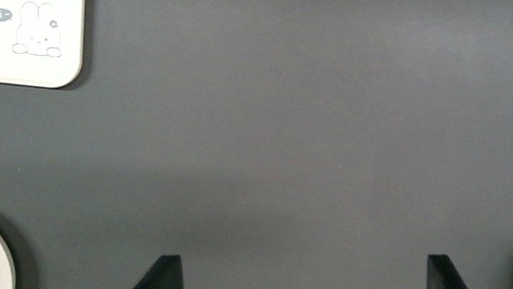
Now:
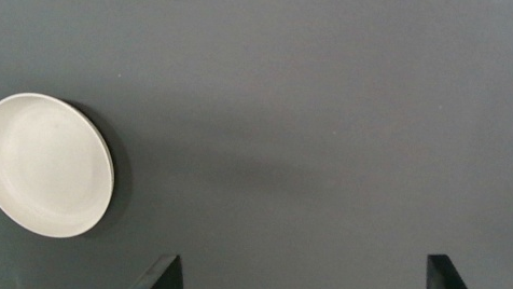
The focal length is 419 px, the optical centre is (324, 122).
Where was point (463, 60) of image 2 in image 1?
[354, 122]
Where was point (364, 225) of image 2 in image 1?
out of view
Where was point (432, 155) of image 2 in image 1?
[339, 213]
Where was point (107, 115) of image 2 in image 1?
[7, 212]
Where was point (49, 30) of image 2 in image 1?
out of view
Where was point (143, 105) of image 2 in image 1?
[47, 196]
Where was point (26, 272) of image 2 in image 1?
out of view
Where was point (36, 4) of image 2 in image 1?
out of view
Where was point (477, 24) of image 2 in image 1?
[361, 89]
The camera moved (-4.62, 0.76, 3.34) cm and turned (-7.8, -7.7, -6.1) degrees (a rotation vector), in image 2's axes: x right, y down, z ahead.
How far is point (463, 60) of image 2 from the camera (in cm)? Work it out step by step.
Match in image 1: (354, 122)
Lens distortion: small
With the camera's turn undone = (354, 122) rotated by (7.8, 7.7, 6.1) degrees = (415, 70)
Parallax in x = 415 - 463 = -48 px
Pixels from centre = 415 - 324 = 91 px
Depth = (focal length × move right - pixels from centre × move ahead) / parallax = (419 × (-4.62) - 91 × 3.34) / (-48) = (-1935.78 - 303.94) / (-48) = -2239.72 / (-48) = 46.7 cm
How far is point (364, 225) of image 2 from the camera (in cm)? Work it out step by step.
Match in image 1: out of view, so can't triangulate
Estimated depth ≈ 52.2 cm
